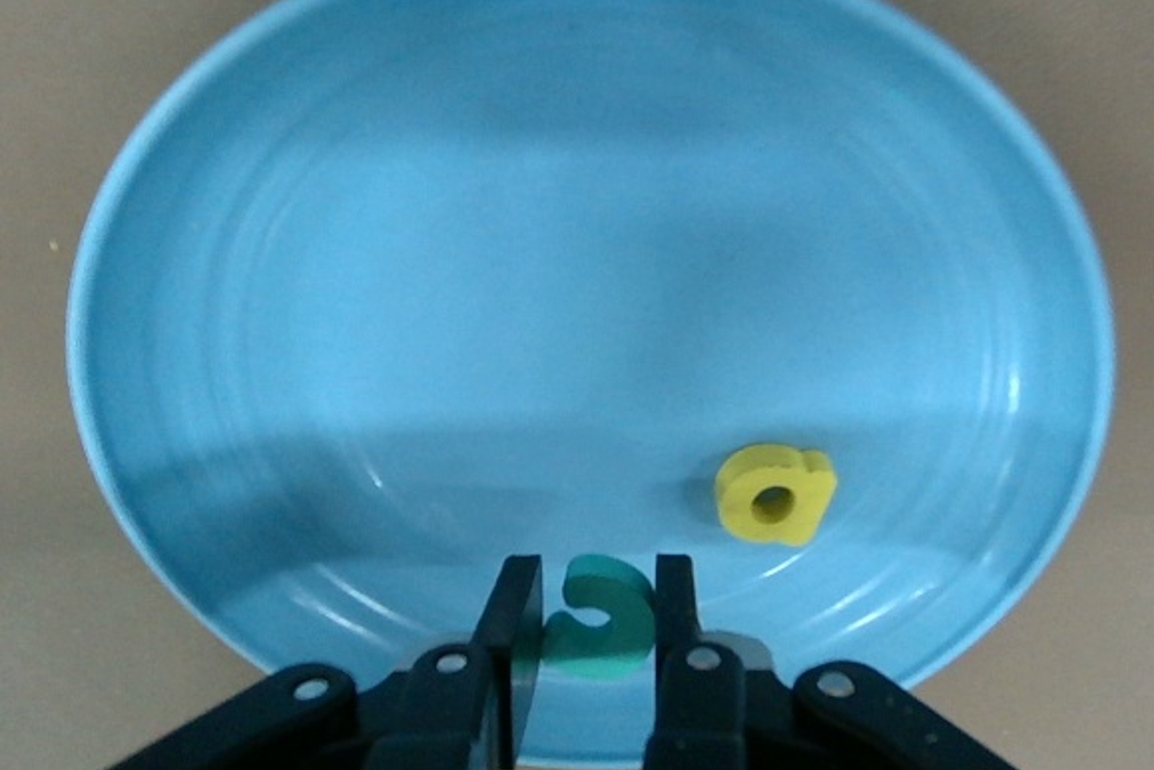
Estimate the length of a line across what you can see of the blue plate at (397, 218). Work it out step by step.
Physical span ≈ 18.0 cm
Opposite edges: (70, 303), (1109, 310)
Span in the image = √((1109 - 70)² + (310 - 303)²) = 1039 px
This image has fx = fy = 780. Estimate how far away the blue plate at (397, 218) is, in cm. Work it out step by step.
Depth = focal length × physical span / span in the image = 780 × 18.0 / 1039 = 13.5 cm
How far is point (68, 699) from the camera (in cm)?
22.6
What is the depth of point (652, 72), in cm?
13.6
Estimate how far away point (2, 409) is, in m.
0.176
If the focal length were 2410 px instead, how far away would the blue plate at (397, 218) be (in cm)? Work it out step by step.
Depth = focal length × physical span / span in the image = 2410 × 18.0 / 1039 = 41.8 cm
